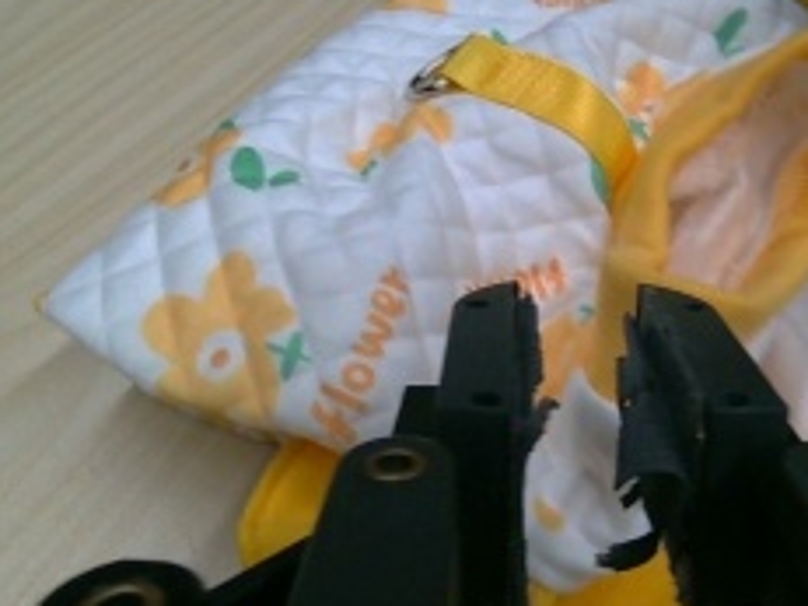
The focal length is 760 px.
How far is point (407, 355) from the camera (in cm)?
14.5
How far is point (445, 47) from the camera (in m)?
0.19
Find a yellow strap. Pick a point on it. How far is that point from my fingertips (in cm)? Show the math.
Where the fingertips would meet: at (579, 362), depth ≈ 11.4 cm
Yellow strap: at (543, 85), depth ≈ 17.3 cm
Ahead = object depth - fingertip depth = 17.3 - 11.4 = 5.9 cm
Right of the fingertips ≈ -0.3 cm
Down from the fingertips ≈ -5.9 cm
Straight-line distance = √(ahead² + right² + down²) = √(5.9² + (-0.3)² + (-5.9)²) = 8.3 cm
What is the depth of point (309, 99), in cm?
17.8
